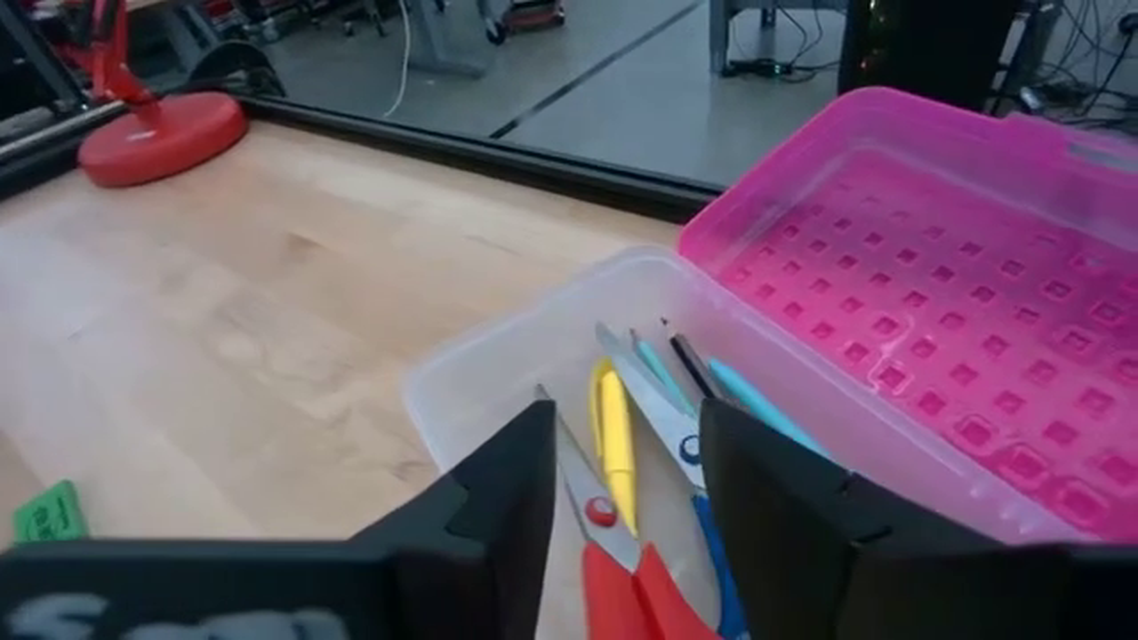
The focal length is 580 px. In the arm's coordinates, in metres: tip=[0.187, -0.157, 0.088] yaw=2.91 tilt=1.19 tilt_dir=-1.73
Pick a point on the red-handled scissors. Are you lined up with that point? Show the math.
Red-handled scissors: at (637, 610)
Spot straight below the gripper: (657, 596)
Gap right in the image ≈ -0.005 m
Gap up in the image ≈ -0.003 m
Image right, in the arm's axes = (cos(yaw), sin(yaw)) = (cos(2.91), sin(2.91)) = (-0.973, 0.230)
Image up, in the arm's axes = (-sin(yaw), cos(yaw)) = (-0.230, -0.973)
Move = gap right · image right + gap up · image up = -0.005 · (-0.973, 0.230) + (-0.003) · (-0.230, -0.973) = (0.006, 0.002) m
Target = tip + move = (0.187, -0.157) + (0.006, 0.002) = (0.193, -0.155) m
Distance to move = √(0.006² + 0.002²) = 0.006 m
Lined up (within 0.02 m)? 0.006 < 0.02, so yes
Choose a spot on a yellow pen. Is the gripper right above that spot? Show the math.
Yellow pen: at (610, 418)
Spot straight below the gripper: (657, 596)
Gap right in the image ≈ -0.011 m
Gap up in the image ≈ 0.071 m
Image right, in the arm's axes = (cos(yaw), sin(yaw)) = (cos(2.91), sin(2.91)) = (-0.973, 0.230)
Image up, in the arm's axes = (-sin(yaw), cos(yaw)) = (-0.230, -0.973)
Move = gap right · image right + gap up · image up = -0.011 · (-0.973, 0.230) + 0.071 · (-0.230, -0.973) = (-0.006, -0.072) m
Target = tip + move = (0.187, -0.157) + (-0.006, -0.072) = (0.181, -0.229) m
Distance to move = √((-0.006)² + (-0.072)²) = 0.072 m
Lined up (within 0.02 m)? 0.072 ≥ 0.02, so no
